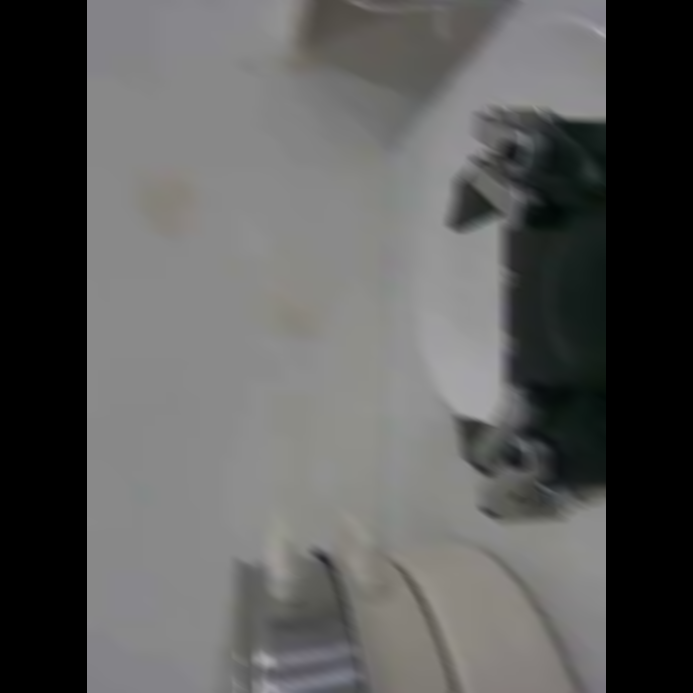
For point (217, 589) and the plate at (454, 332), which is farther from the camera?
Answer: point (217, 589)
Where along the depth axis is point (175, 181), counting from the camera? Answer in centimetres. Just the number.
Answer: 62.8
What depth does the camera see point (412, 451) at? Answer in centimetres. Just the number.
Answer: 59.4
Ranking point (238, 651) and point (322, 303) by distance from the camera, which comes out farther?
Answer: point (322, 303)
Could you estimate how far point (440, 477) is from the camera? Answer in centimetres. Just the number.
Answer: 51.3
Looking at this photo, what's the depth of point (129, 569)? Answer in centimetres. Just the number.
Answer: 60.7
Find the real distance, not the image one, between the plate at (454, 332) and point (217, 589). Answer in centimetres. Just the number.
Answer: 48.1
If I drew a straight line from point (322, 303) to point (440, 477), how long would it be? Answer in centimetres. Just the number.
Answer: 29.9
